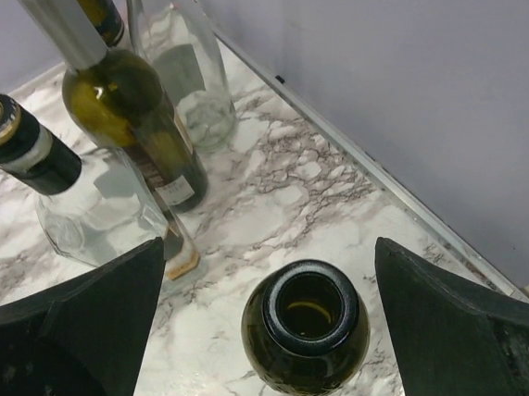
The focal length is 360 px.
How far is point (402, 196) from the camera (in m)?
0.443
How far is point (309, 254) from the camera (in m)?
0.412
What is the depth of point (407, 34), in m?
0.316
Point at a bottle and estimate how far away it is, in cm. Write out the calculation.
Pixel: (116, 99)
Endpoints: (72, 117), (134, 54)
Span in pixels = √((134 − 72)² + (117 − 54)²) = 88 px
True span ≈ 6.5 cm
Depth = focal length × true span / span in pixels = 360 × 6.5 / 88 = 26.6 cm
